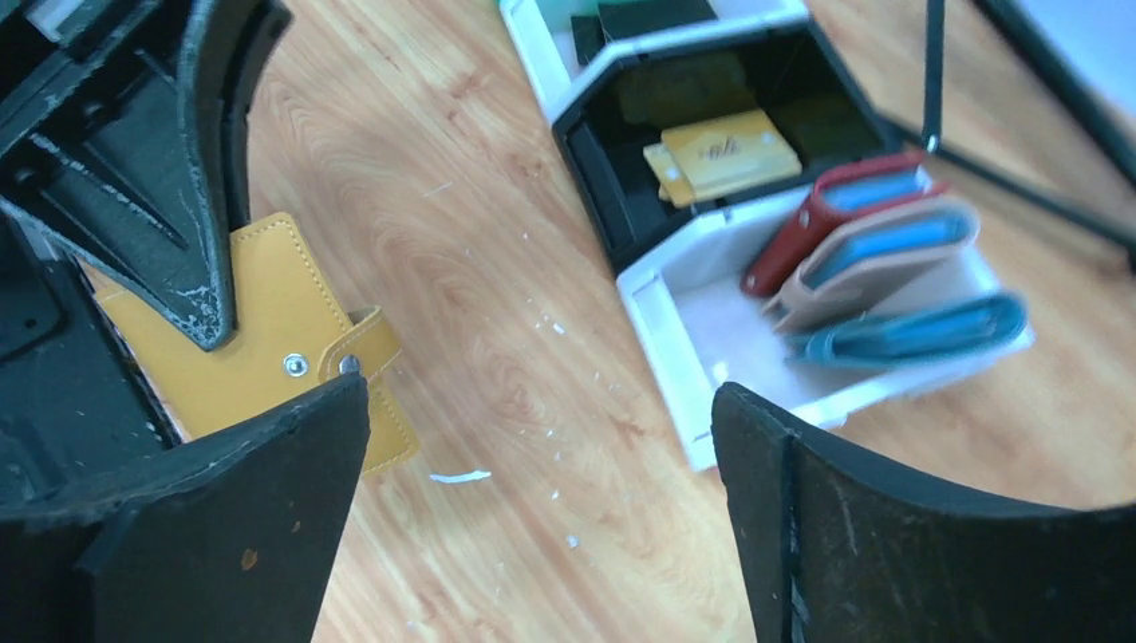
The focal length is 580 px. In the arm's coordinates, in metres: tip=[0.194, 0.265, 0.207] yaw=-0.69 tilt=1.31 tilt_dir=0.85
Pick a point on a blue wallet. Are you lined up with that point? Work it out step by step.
Blue wallet: at (971, 327)
Going straight down, the gripper lands at: (525, 493)
Offset right in the image: about 0.206 m
Offset up in the image: about 0.062 m
Image right, in the arm's axes = (cos(yaw), sin(yaw)) = (cos(-0.69), sin(-0.69)) = (0.771, -0.637)
Image up, in the arm's axes = (-sin(yaw), cos(yaw)) = (0.637, 0.771)
Move = offset right * image right + offset up * image up = 0.206 * (0.771, -0.637) + 0.062 * (0.637, 0.771) = (0.198, -0.083) m
Goal = tip + move = (0.194, 0.265) + (0.198, -0.083) = (0.392, 0.182) m
Distance to move = sqrt(0.198^2 + (-0.083)^2) = 0.215 m
Lined up (within 0.02 m)? 0.215 >= 0.02, so no
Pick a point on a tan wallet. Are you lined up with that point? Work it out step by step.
Tan wallet: at (302, 342)
Going straight down, the gripper lands at: (525, 493)
Offset right in the image: about -0.084 m
Offset up in the image: about 0.033 m
Image right, in the arm's axes = (cos(yaw), sin(yaw)) = (cos(-0.69), sin(-0.69)) = (0.771, -0.637)
Image up, in the arm's axes = (-sin(yaw), cos(yaw)) = (0.637, 0.771)
Move = offset right * image right + offset up * image up = -0.084 * (0.771, -0.637) + 0.033 * (0.637, 0.771) = (-0.044, 0.079) m
Goal = tip + move = (0.194, 0.265) + (-0.044, 0.079) = (0.150, 0.344) m
Distance to move = sqrt((-0.044)^2 + 0.079^2) = 0.090 m
Lined up (within 0.02 m)? 0.090 >= 0.02, so no
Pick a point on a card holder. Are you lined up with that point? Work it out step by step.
Card holder: at (892, 244)
Going straight down, the gripper lands at: (525, 493)
Offset right in the image: about 0.176 m
Offset up in the image: about 0.105 m
Image right, in the arm's axes = (cos(yaw), sin(yaw)) = (cos(-0.69), sin(-0.69)) = (0.771, -0.637)
Image up, in the arm's axes = (-sin(yaw), cos(yaw)) = (0.637, 0.771)
Move = offset right * image right + offset up * image up = 0.176 * (0.771, -0.637) + 0.105 * (0.637, 0.771) = (0.203, -0.031) m
Goal = tip + move = (0.194, 0.265) + (0.203, -0.031) = (0.397, 0.234) m
Distance to move = sqrt(0.203^2 + (-0.031)^2) = 0.205 m
Lined up (within 0.02 m)? 0.205 >= 0.02, so no
